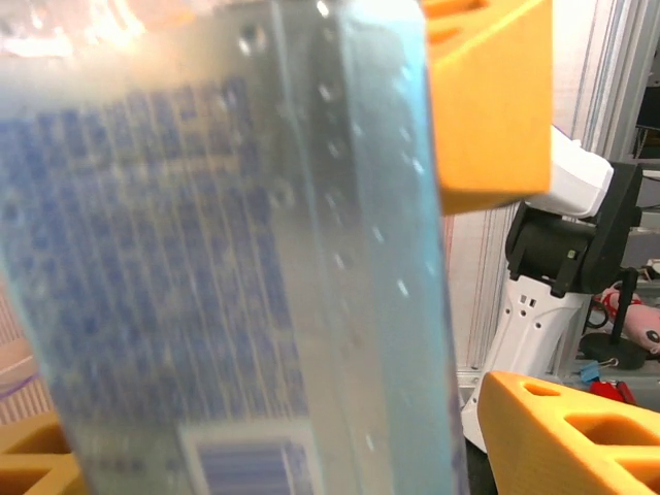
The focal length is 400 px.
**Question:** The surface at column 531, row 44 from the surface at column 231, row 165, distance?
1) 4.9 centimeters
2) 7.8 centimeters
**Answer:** 1) 4.9 centimeters

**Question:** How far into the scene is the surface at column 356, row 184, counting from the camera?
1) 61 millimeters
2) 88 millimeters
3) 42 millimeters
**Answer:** 1) 61 millimeters

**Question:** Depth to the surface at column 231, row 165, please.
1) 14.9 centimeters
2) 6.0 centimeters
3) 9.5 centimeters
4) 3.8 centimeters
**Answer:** 2) 6.0 centimeters

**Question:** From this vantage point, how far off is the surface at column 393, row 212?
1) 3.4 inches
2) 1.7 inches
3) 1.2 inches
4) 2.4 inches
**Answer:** 4) 2.4 inches

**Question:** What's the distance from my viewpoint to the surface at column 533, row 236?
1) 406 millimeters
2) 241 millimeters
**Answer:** 1) 406 millimeters

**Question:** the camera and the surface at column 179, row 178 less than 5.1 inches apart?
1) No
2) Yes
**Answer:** 2) Yes

